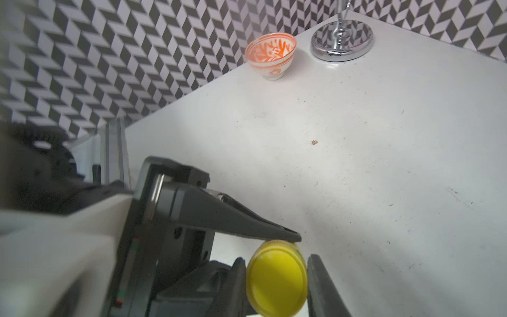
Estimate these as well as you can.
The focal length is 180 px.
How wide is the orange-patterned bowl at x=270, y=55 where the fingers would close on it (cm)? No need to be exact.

12 centimeters

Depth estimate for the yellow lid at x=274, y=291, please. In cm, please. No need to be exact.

9 centimeters

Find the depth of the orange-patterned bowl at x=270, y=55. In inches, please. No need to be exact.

17 inches

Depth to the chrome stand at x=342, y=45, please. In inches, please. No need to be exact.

17 inches

